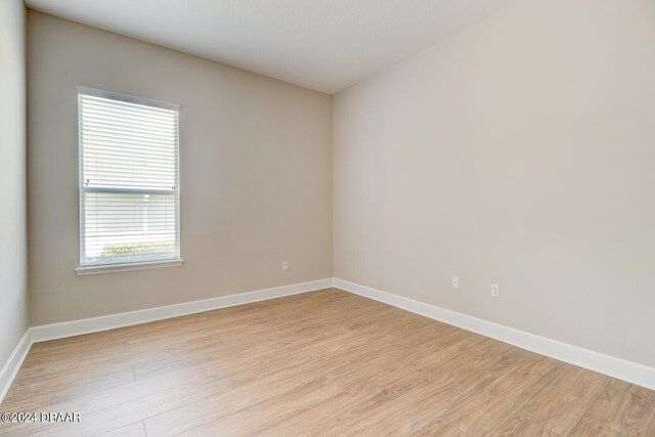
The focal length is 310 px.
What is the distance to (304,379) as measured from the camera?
85.0 inches

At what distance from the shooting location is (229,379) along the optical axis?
216cm

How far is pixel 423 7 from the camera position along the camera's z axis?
269 centimetres

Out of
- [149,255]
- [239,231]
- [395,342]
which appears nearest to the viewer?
[395,342]

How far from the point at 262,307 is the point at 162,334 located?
3.73 ft

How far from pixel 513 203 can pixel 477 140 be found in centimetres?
69

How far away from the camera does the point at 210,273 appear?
367cm

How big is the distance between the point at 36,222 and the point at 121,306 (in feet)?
3.50

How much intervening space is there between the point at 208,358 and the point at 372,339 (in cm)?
142

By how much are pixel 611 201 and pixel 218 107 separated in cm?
386

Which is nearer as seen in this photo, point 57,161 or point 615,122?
point 615,122

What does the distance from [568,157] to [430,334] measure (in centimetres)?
191

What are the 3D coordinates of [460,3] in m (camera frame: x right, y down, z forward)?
(1.15, -1.86, 2.65)

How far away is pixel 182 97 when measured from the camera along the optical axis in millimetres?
3434

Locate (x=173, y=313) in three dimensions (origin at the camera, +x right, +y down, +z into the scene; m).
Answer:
(-1.71, 1.06, 3.41)

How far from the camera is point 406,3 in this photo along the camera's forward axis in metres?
2.63

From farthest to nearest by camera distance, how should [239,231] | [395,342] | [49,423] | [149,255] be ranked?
[239,231] > [149,255] > [395,342] > [49,423]

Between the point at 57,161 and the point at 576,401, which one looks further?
the point at 57,161

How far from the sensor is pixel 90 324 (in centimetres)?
297

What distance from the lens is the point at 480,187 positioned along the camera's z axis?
9.72 ft

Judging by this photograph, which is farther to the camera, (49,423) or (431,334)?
(431,334)

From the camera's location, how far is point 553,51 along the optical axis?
8.09 ft

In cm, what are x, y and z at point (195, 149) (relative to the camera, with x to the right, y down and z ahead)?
(-152, -79, 353)
